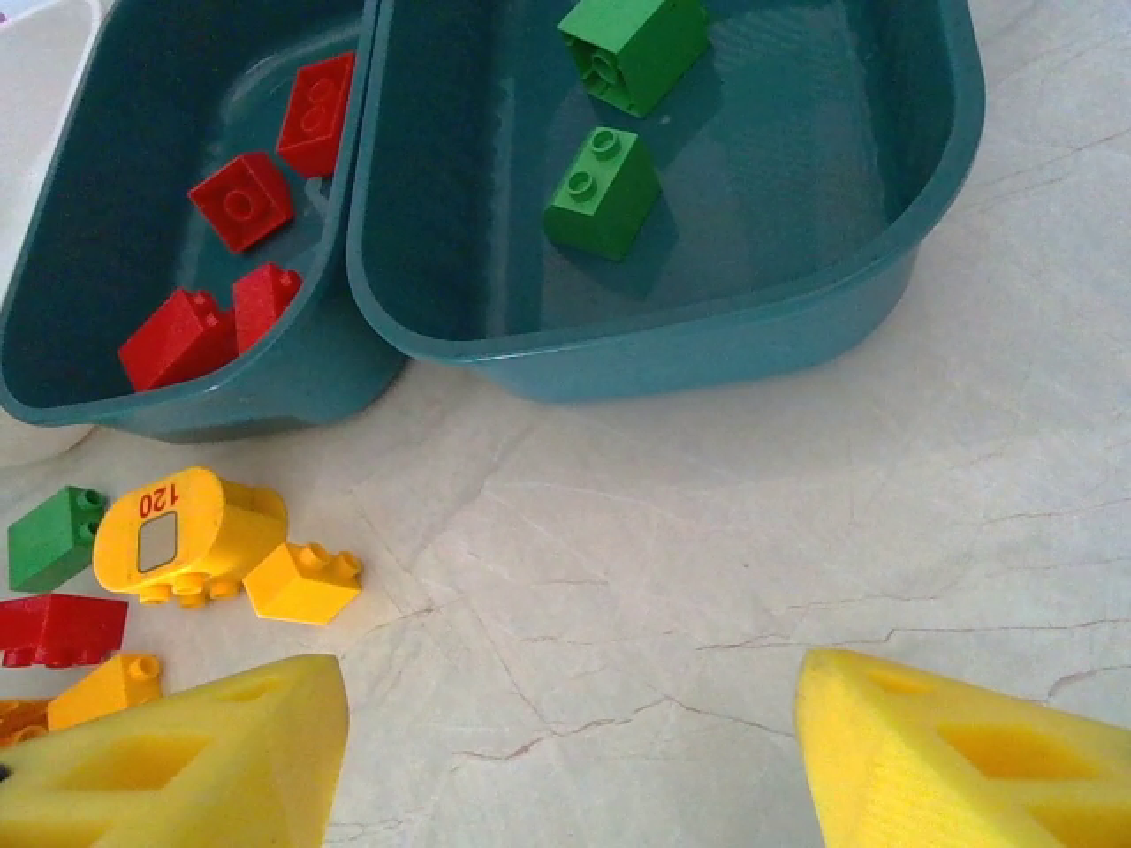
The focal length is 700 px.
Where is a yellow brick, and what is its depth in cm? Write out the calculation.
Position in the image: (128, 681)
Opposite edges: (47, 705), (160, 669)
Size in the image = √((160 − 47)² + (705 − 669)²) = 119 px
True size ≈ 4.5 cm
Distance = focal length × true size / size in the image = 700 × 4.5 / 119 = 26.5 cm
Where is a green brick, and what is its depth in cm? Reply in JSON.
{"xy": [53, 537], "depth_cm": 29.1}
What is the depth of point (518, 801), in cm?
19.7
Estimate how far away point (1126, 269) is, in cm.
18.1
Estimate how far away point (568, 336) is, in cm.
16.2
